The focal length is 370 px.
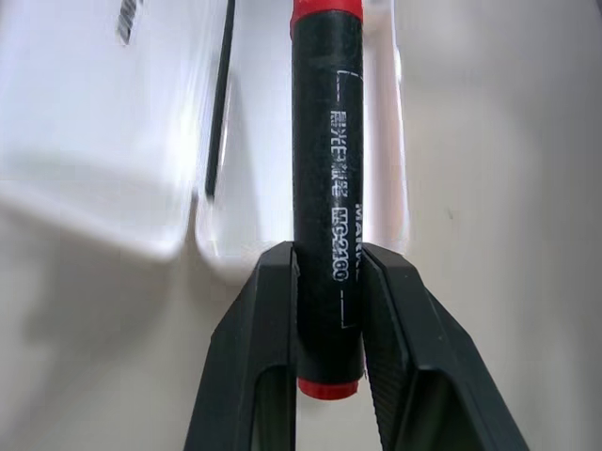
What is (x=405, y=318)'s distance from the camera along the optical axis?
6.4cm

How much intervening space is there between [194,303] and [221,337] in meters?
0.096

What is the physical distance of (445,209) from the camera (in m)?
0.162

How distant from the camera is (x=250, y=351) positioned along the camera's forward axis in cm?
6.0

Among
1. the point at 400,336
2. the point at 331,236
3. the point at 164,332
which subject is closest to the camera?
the point at 400,336

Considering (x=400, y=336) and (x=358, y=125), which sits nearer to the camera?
(x=400, y=336)

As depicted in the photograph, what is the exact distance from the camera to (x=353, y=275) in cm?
8.6

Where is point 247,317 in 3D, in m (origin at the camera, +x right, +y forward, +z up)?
(-0.010, 0.066, -0.016)

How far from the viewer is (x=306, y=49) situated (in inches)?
3.50

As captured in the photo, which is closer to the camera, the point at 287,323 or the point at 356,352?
the point at 287,323

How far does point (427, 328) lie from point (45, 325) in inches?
6.32

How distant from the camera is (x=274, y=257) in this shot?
0.277 feet

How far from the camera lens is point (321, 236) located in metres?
0.086

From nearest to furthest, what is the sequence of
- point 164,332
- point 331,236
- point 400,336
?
point 400,336, point 331,236, point 164,332

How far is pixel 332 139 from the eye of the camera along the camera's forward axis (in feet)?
0.285

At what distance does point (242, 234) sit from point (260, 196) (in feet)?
0.061

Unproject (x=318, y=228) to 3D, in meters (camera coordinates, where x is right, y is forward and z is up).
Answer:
(0.004, 0.086, 0.000)

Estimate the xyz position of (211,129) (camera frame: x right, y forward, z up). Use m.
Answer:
(-0.042, 0.171, 0.045)

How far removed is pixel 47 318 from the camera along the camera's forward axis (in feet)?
0.511

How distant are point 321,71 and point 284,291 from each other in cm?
5.3

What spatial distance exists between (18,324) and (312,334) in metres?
0.141

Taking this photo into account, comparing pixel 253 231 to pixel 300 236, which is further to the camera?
pixel 253 231

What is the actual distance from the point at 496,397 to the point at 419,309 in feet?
0.058
